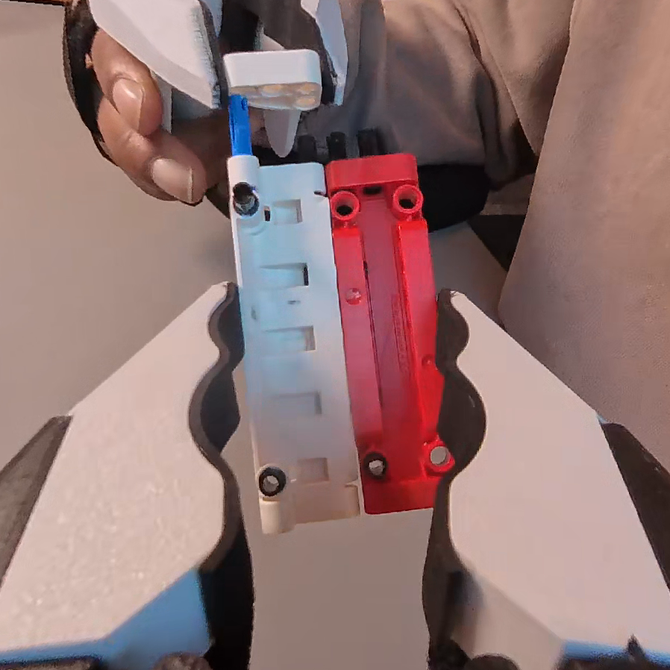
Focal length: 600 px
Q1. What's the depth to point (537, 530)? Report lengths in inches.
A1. It's 2.9in away.

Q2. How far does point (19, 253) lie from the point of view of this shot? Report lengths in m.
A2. 0.292m.

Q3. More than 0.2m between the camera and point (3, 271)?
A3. yep

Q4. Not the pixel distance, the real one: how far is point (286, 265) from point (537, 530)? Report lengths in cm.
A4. It comes to 9.2cm.

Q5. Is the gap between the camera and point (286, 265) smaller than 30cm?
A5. yep

